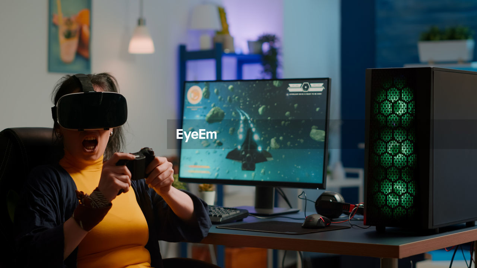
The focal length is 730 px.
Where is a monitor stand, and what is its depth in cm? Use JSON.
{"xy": [267, 203], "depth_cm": 272.8}
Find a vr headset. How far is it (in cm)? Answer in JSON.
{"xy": [89, 108], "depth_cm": 219.9}
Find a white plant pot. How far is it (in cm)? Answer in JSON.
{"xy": [446, 51], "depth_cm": 496.0}
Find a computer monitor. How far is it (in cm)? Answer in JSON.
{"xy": [255, 135], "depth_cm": 271.3}
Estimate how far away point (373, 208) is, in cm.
226.2
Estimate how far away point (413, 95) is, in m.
2.22
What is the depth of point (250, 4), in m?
5.19
